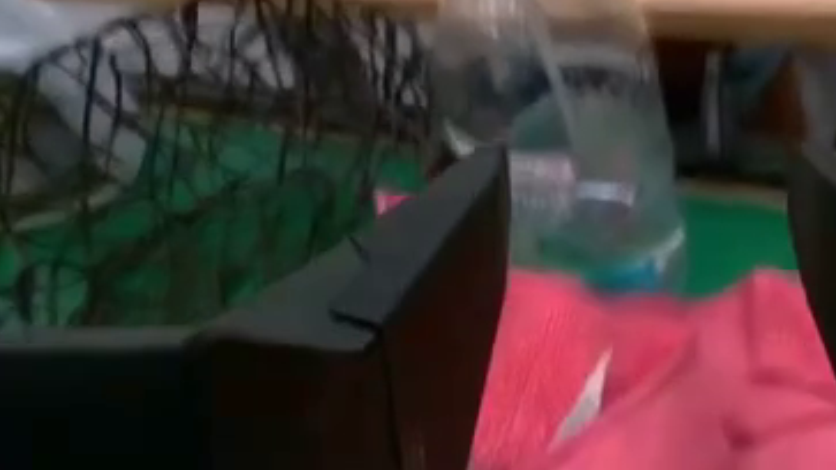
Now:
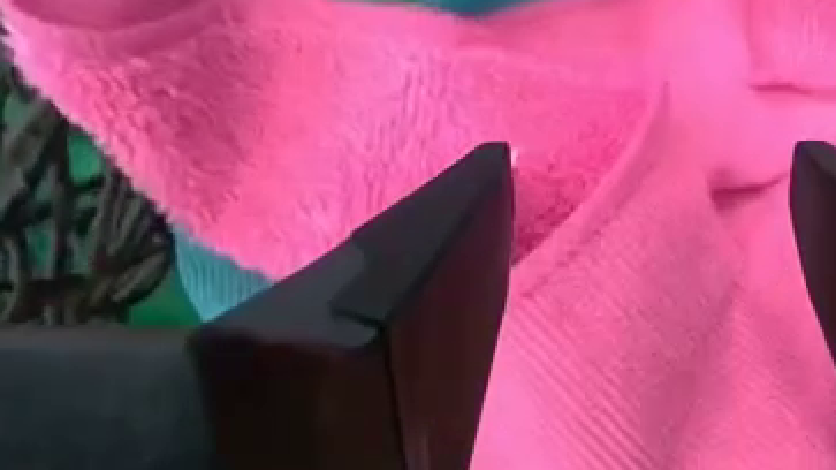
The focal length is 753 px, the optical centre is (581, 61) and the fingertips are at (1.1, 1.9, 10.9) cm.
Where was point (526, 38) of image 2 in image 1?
[619, 309]
